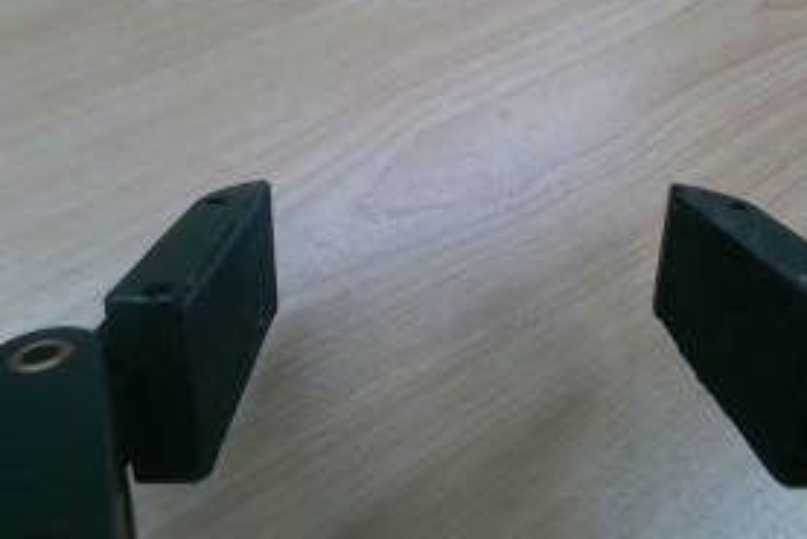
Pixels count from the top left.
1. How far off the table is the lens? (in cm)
About 11.3 cm.
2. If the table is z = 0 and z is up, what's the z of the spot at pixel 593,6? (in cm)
About 0.0 cm.
